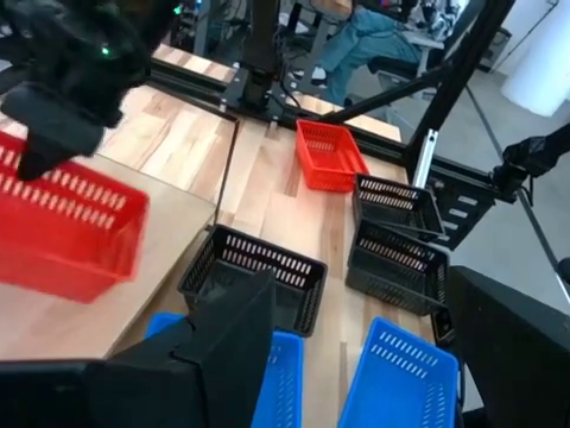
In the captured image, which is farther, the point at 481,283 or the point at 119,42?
the point at 119,42

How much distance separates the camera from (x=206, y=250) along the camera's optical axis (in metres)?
0.488

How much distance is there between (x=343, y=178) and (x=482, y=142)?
3.403 metres

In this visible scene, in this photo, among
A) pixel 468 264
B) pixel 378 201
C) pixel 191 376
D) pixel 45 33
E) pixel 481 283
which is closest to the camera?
pixel 191 376

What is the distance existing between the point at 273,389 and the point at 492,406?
0.379 m

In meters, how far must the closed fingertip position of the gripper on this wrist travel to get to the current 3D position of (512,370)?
0.045

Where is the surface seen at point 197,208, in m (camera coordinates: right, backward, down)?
(-0.116, -0.536, -0.007)

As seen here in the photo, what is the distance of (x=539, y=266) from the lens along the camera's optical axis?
2.427 m

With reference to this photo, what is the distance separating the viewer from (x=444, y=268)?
590mm

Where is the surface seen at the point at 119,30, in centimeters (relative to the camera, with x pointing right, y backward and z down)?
(-12.0, -29.5, -13.4)

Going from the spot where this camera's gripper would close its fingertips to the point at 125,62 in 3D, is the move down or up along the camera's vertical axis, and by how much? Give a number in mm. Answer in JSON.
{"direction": "up", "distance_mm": 136}

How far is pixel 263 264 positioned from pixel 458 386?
0.288 meters

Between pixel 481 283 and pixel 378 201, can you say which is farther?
pixel 378 201

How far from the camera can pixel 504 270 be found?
7.509 feet

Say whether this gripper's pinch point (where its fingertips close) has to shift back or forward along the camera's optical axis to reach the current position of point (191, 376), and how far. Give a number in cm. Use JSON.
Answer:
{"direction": "back", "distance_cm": 5.0}

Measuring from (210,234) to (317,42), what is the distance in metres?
1.896

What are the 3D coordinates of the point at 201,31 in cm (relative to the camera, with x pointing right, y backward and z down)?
(-52.3, -250.8, -115.7)

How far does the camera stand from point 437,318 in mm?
543

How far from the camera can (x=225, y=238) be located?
50.9 centimetres

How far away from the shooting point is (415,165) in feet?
2.721

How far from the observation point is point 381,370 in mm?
471

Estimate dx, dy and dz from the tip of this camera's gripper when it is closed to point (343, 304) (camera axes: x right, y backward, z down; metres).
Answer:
(0.062, -0.429, 0.108)

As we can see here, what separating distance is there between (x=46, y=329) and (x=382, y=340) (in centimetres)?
35.9

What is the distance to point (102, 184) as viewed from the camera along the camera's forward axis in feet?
1.349

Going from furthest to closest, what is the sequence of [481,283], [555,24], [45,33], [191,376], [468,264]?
[555,24] > [468,264] > [45,33] > [481,283] > [191,376]

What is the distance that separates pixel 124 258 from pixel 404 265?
42.1 centimetres

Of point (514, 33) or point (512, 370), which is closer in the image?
point (512, 370)
